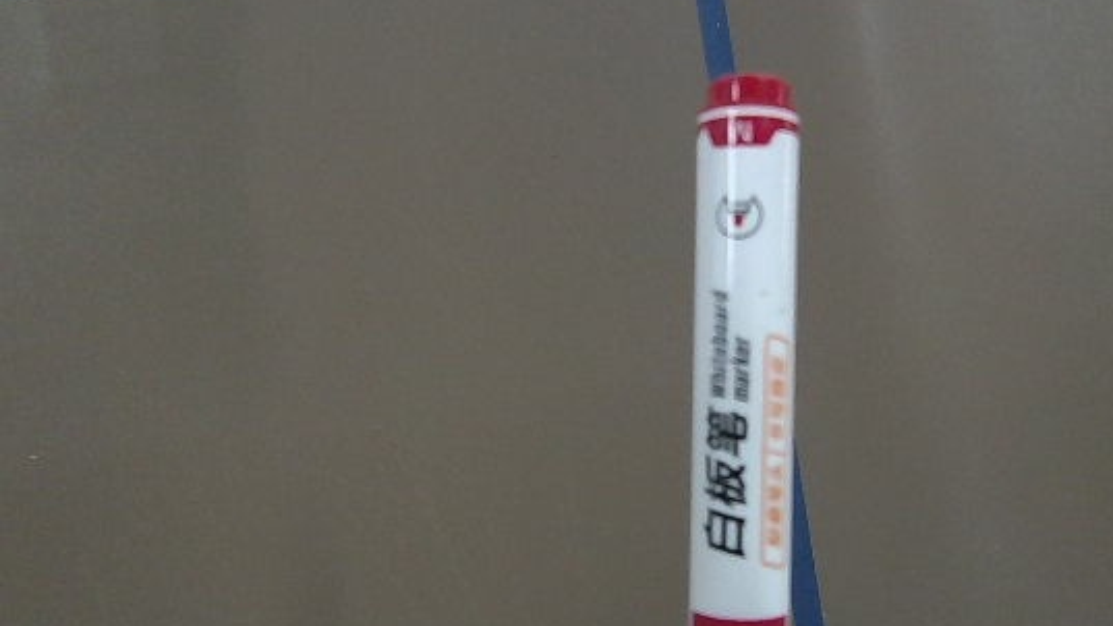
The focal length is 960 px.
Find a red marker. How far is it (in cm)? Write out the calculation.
Position in the image: (749, 146)
Edge pixels: (693, 454), (791, 456)
Span in the image = sqrt((791 - 693)^2 + (456 - 454)^2) = 98 px
True span ≈ 1.2 cm
Depth = focal length * true span / span in the image = 960 * 1.2 / 98 = 11.8 cm
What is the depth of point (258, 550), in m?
0.320
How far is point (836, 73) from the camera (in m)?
0.329
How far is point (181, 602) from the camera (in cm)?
31.7
